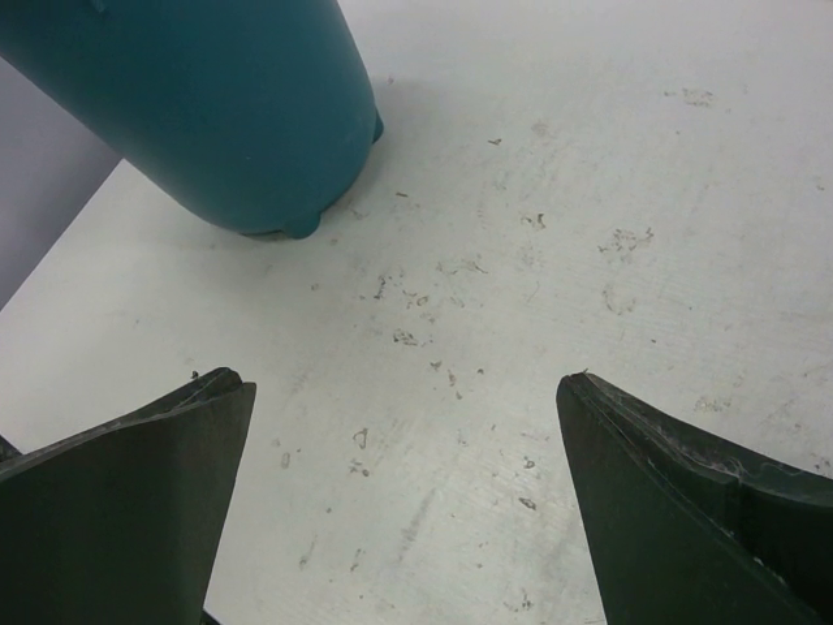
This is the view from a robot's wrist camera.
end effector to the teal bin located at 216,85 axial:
25.6cm.
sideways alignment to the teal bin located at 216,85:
Left by 12.1cm.
